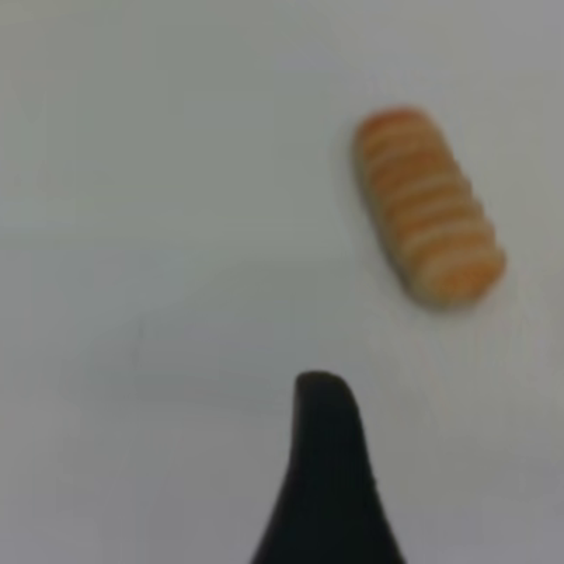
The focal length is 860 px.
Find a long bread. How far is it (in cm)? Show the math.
Location: (430, 205)
Edges: (377, 232), (470, 183)
Span in the image = √((470 - 377)² + (232 - 183)²) = 105 px
Actual span ≈ 6.5 cm
Distance from the camera = focal length · actual span / span in the image = 860 · 6.5 / 105 = 53.2 cm
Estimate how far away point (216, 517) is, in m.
0.471
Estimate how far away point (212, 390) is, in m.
0.512
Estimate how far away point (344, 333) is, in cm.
53.2
